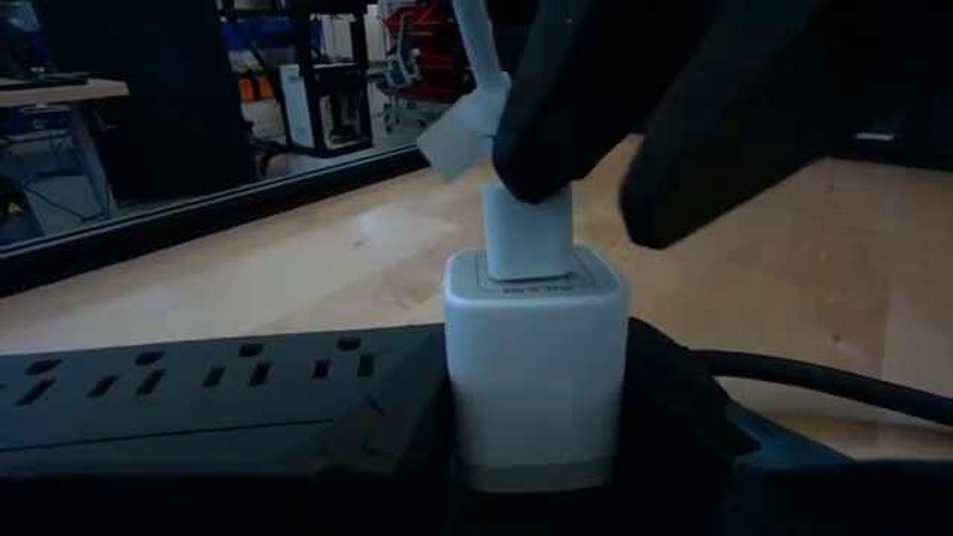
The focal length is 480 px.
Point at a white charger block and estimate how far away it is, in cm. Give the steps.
Position in the image: (533, 329)
Endpoints: (534, 282), (543, 490)
Size in pixels = √((543 − 534)² + (490 − 282)²) = 208 px
Actual size ≈ 3.7 cm
Distance = focal length × actual size ÷ size in pixels = 480 × 3.7 ÷ 208 = 8.5 cm
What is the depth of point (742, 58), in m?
0.06
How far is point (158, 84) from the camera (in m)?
2.37
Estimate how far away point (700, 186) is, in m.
0.06
